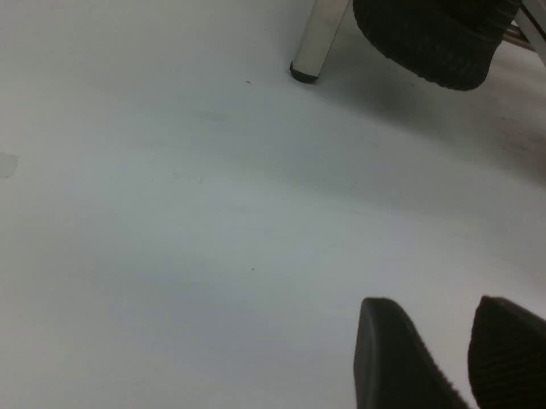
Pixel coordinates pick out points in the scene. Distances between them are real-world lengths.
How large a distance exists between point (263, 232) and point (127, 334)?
9.3 cm

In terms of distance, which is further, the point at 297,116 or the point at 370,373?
the point at 297,116

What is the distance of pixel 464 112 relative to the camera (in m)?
0.43

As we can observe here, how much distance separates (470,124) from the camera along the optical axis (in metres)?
0.42

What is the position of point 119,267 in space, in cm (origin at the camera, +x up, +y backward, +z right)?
(-3.0, -23.5, -7.2)

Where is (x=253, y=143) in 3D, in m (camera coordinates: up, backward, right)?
(0.038, -0.322, -0.012)

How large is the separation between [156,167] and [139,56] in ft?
0.34

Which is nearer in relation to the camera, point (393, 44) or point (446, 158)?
point (393, 44)

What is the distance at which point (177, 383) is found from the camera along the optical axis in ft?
0.69

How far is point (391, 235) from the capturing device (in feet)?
1.01

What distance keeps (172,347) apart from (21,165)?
0.12 metres

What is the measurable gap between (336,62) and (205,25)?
0.353 ft

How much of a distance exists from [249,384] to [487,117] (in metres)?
0.32

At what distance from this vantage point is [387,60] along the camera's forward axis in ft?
1.46

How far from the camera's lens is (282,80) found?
14.85 inches

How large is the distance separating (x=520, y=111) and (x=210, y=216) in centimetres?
31.6

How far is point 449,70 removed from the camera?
0.29m

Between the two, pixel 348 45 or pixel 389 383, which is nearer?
pixel 389 383

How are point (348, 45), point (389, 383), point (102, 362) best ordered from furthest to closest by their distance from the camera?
point (348, 45)
point (102, 362)
point (389, 383)

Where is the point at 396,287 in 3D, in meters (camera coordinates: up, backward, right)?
(-0.045, -0.282, 0.066)

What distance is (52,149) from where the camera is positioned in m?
0.27

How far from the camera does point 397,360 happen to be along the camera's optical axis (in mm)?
92

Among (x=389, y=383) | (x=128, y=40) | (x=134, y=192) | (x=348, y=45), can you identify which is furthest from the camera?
(x=348, y=45)
